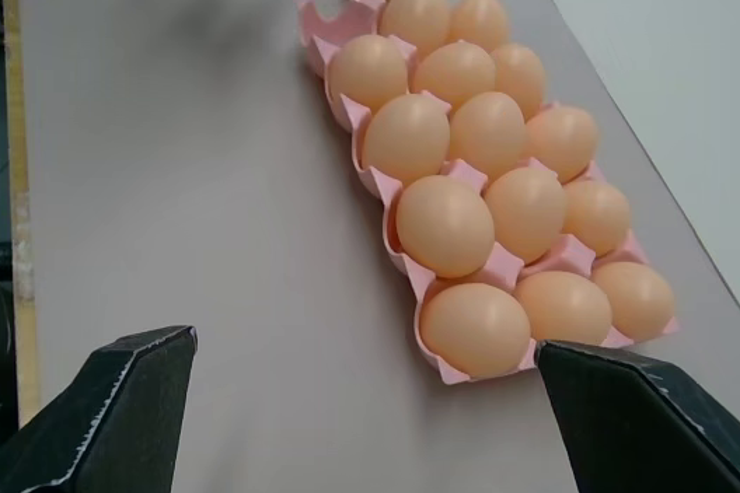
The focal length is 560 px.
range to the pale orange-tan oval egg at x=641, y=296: 0.255 meters.
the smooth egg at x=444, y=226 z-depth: 0.235 meters.
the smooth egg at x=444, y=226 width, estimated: 0.046 meters.
